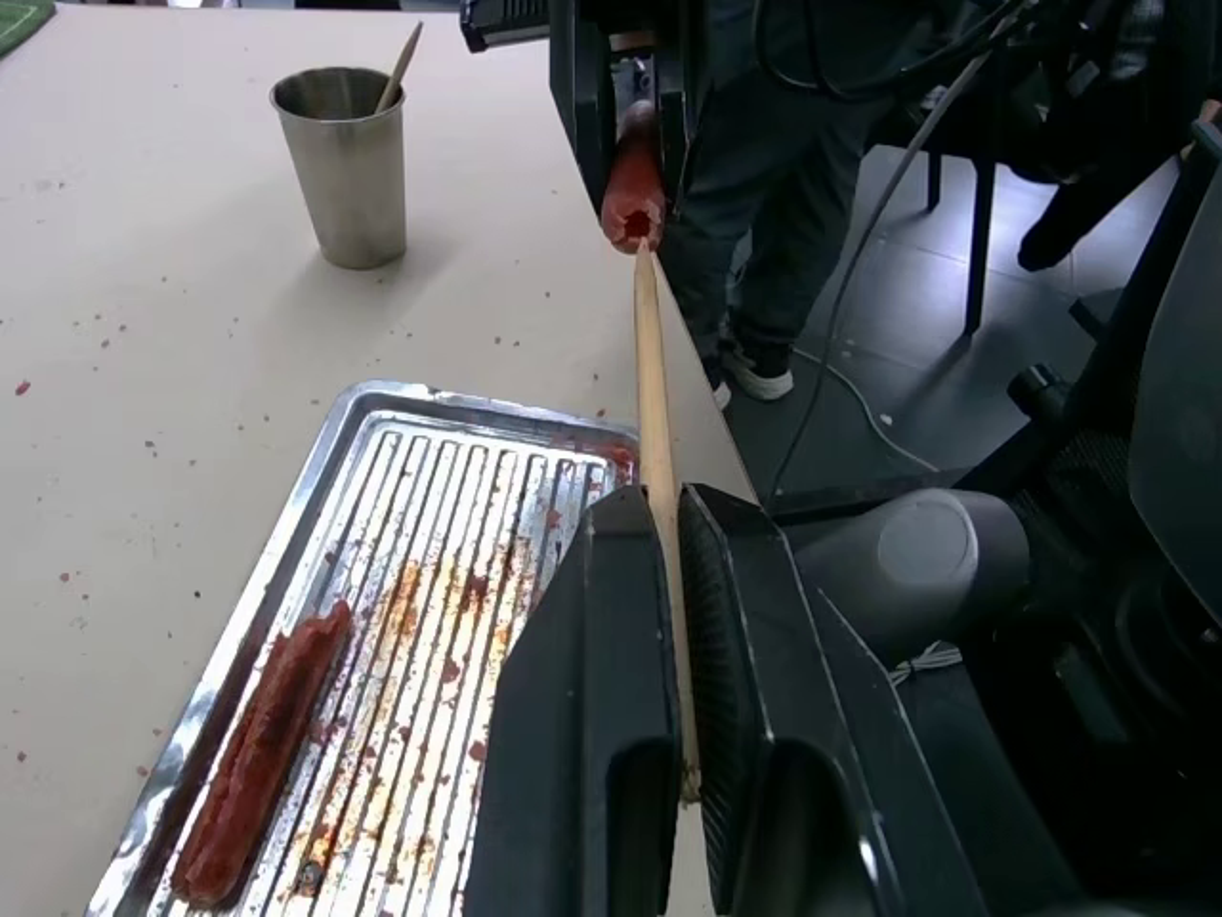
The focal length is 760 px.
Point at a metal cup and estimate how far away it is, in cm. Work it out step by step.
Position in the image: (346, 148)
Edge pixels: (336, 67), (341, 266)
Span in pixels = √((341 − 336)² + (266 − 67)²) = 199 px
Real span ≈ 9.8 cm
Distance = focal length × real span / span in pixels = 760 × 9.8 / 199 = 37.4 cm
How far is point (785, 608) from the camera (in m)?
0.069
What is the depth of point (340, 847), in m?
0.217
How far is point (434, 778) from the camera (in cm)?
23.1
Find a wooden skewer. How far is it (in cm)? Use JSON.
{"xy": [652, 371], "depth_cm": 12.6}
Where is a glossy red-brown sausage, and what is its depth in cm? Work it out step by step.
Position in the image: (256, 763)
Edge pixels: (234, 738), (291, 763)
Span in pixels = √((291 − 234)² + (763 − 738)²) = 62 px
Real span ≈ 1.9 cm
Distance = focal length × real span / span in pixels = 760 × 1.9 / 62 = 23.3 cm
